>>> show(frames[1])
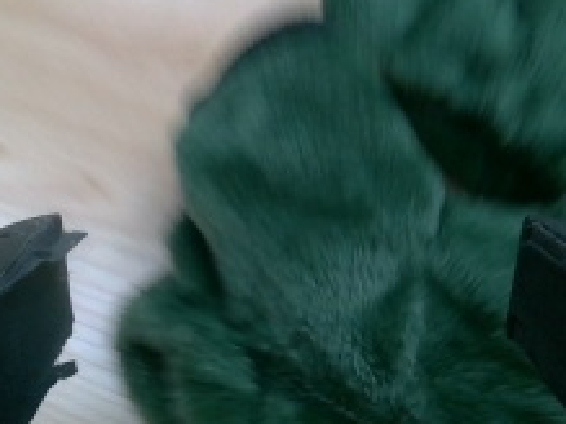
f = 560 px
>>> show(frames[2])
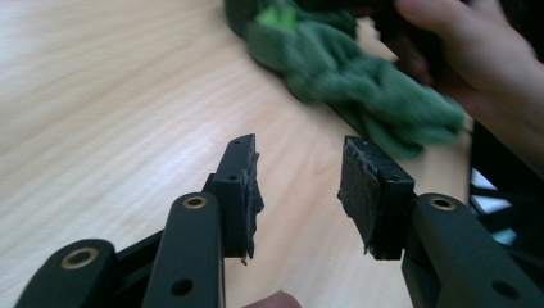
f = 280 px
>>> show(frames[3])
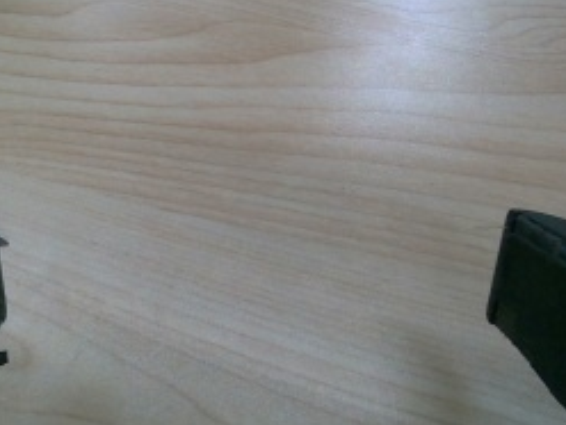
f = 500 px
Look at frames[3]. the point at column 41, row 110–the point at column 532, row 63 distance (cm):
16.2
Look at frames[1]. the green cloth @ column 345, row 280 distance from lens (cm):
12.4
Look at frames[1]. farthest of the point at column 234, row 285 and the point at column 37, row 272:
point at column 234, row 285
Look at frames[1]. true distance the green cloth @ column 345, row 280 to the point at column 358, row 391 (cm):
2.3
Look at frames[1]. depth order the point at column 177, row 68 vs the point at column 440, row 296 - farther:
point at column 177, row 68
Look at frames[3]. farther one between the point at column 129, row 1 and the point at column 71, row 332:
point at column 129, row 1
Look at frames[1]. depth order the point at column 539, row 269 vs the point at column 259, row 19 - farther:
point at column 259, row 19
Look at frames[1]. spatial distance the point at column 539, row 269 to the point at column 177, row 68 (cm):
12.9
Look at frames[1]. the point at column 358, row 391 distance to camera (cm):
11.3
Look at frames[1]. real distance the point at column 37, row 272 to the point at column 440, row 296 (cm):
8.7
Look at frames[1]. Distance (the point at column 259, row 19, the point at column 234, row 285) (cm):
10.7
